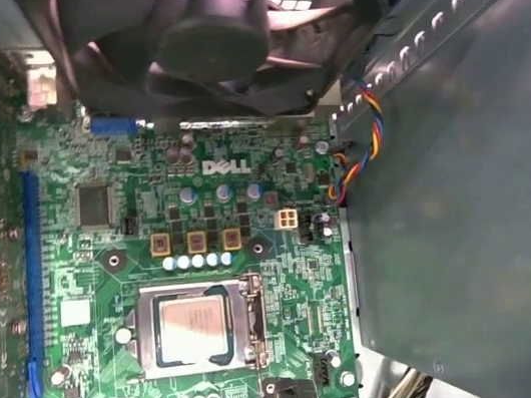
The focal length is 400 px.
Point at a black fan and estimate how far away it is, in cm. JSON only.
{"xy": [142, 47], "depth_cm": 12.9}
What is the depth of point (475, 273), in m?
0.14
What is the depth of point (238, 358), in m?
0.21
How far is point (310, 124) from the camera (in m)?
0.23
